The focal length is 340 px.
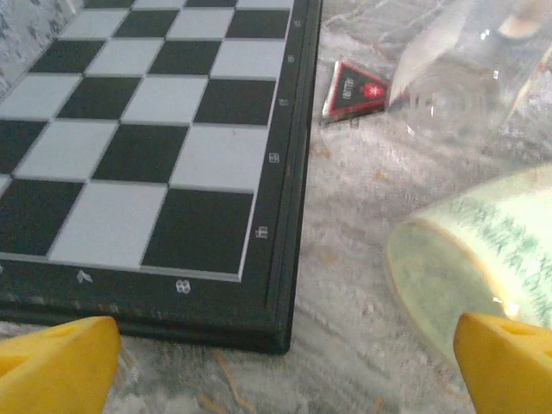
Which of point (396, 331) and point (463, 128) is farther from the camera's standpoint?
point (463, 128)

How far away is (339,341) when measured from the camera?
0.494ft

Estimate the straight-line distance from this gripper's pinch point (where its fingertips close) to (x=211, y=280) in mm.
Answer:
44

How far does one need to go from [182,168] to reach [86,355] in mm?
95

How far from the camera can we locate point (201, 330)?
13.4 centimetres

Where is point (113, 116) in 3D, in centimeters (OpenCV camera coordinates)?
(-9.0, -4.9, 18.2)

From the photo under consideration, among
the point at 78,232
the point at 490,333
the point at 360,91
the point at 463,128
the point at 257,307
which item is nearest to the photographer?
the point at 490,333

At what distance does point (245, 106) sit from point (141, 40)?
0.338 ft

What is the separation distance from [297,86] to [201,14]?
10.8 centimetres

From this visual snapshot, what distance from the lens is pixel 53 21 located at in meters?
0.360

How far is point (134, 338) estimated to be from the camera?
0.156 m

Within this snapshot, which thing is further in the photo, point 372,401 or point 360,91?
point 360,91

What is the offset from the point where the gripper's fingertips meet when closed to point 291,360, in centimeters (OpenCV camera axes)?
(0.4, 3.2, 5.5)

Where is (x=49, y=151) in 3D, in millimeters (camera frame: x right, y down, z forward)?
(-117, -29, 170)

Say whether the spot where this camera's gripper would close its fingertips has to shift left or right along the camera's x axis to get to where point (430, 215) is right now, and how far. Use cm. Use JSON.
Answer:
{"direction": "right", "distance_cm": 5.2}

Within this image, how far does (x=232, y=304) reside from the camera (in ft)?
0.397

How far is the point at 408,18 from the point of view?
11.61 inches

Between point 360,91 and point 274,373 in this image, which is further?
point 360,91

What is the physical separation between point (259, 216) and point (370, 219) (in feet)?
0.237

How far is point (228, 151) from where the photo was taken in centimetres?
16.3

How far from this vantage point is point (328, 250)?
0.576ft

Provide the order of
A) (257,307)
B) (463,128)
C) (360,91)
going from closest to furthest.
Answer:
(257,307), (463,128), (360,91)

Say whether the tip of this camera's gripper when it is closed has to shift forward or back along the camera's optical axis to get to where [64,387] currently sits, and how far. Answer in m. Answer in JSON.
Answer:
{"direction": "back", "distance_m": 0.021}

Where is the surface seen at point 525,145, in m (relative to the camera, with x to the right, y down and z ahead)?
(0.152, -0.039, 0.208)

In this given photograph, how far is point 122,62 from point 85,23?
0.065 m

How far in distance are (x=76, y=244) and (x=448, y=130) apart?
21.4 cm

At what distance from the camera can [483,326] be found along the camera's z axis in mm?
80
